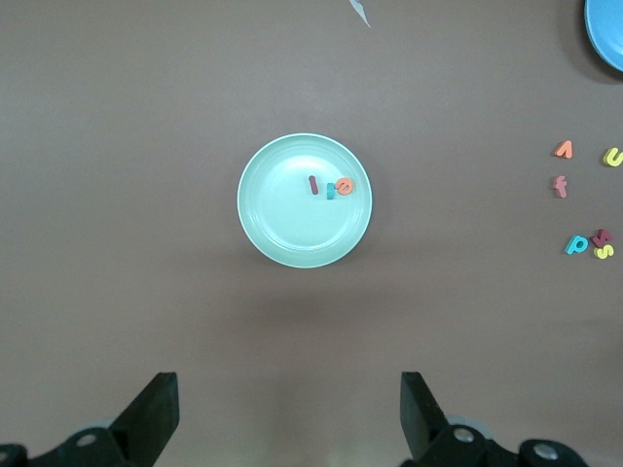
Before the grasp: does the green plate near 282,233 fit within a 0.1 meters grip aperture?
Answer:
No
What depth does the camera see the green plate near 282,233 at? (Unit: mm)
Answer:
The green plate near 282,233 sits about 579 millimeters away.
